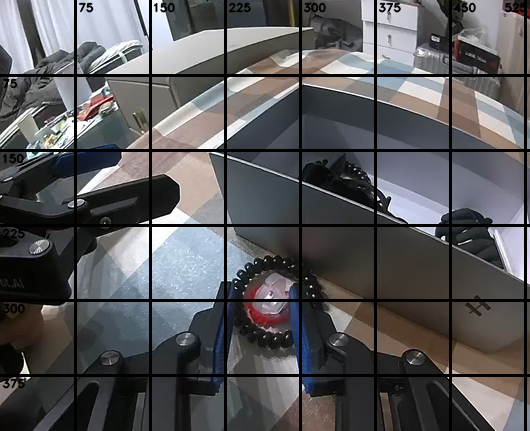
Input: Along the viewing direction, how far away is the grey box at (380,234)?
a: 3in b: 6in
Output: a
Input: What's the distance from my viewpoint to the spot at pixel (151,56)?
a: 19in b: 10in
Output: a
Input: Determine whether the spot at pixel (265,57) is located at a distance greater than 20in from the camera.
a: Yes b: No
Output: b
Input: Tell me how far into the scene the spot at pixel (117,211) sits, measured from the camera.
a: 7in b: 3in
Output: b
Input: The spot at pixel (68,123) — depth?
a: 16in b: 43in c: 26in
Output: c
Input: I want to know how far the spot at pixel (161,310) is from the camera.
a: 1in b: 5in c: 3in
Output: b
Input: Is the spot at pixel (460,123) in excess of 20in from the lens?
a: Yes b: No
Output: b
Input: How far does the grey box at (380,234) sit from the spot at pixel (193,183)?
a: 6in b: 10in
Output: a
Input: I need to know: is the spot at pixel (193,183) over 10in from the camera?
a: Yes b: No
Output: b
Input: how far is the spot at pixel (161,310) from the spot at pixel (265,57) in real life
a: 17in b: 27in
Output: a
